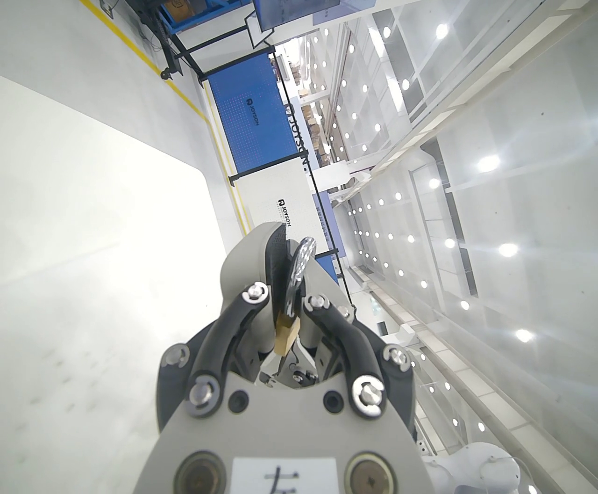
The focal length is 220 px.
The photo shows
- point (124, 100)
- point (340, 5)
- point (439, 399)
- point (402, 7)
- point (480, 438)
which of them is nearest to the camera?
point (124, 100)

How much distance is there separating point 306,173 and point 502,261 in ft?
10.79

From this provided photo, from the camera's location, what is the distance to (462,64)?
9.191ft

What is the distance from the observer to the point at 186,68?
8.083 ft

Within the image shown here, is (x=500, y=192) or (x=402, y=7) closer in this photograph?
(x=500, y=192)

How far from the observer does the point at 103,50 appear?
122.9cm

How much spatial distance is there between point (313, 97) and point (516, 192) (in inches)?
193.98

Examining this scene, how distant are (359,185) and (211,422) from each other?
6.50 m

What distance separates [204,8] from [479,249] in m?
4.94

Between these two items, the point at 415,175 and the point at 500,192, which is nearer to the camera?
the point at 500,192

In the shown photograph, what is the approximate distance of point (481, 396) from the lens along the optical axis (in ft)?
12.20

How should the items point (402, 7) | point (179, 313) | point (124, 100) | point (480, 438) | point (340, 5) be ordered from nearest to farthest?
point (179, 313) < point (124, 100) < point (340, 5) < point (402, 7) < point (480, 438)

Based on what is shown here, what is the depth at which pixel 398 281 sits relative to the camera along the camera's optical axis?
6.57 meters

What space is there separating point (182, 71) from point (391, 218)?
17.727ft

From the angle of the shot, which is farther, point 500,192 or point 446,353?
point 446,353

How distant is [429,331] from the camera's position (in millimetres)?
5359

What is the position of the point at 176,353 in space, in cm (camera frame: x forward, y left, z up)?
(7.4, 3.8, -3.6)

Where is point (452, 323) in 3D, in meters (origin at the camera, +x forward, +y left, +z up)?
(4.648, -3.477, -1.649)

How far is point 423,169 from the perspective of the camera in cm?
432.2

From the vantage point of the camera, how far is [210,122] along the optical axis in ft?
9.25

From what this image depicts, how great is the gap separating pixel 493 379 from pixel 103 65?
663.3 centimetres

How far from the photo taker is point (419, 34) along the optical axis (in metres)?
3.25

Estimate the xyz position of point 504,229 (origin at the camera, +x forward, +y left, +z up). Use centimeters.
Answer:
(309.2, -313.0, 25.6)
